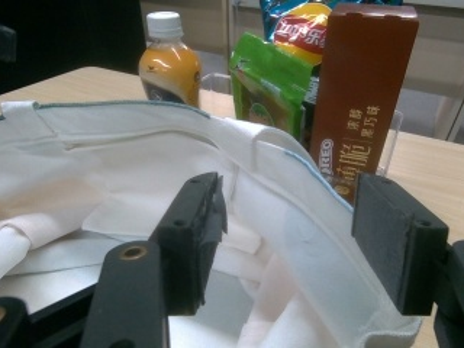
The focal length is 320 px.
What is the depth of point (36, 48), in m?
1.236
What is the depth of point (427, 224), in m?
0.070
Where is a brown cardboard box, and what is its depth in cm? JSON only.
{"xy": [371, 31], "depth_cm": 18.7}
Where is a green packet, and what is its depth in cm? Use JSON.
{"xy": [270, 74], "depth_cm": 25.0}
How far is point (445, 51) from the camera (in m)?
1.314
